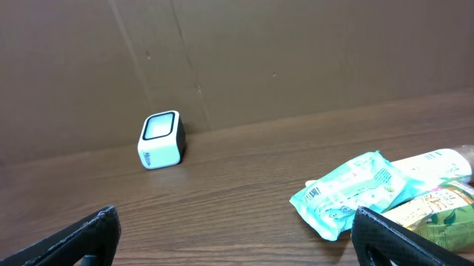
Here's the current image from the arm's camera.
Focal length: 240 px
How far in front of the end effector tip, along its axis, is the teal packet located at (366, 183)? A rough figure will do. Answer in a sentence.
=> The gripper's remaining advance to be level with the teal packet located at (366, 183) is 16 cm.
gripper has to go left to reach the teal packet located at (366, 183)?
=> No
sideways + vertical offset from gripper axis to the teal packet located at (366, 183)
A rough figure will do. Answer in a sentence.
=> To line the gripper up with the teal packet located at (366, 183) in its own frame, it should move 15 cm to the right and 10 cm down.
